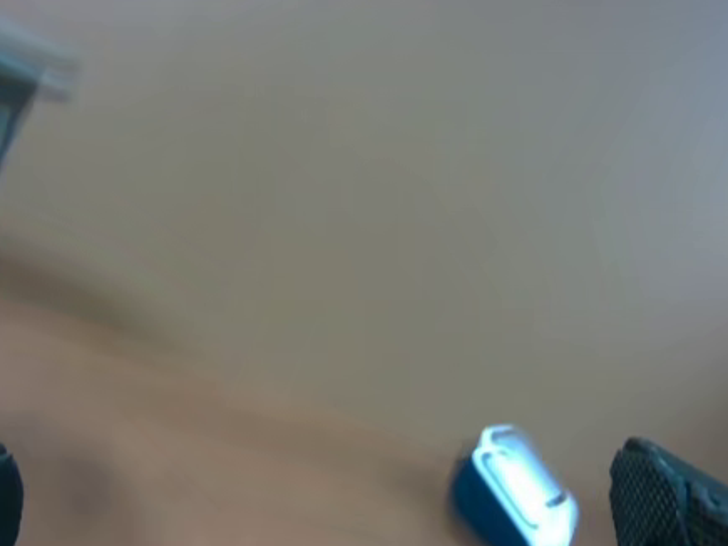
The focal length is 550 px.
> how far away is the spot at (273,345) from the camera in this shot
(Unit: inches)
25.1 in.
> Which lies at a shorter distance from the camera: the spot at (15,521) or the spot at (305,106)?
The spot at (15,521).
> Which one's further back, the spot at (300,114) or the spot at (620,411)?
The spot at (620,411).
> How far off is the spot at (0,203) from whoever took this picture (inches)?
21.4 in.
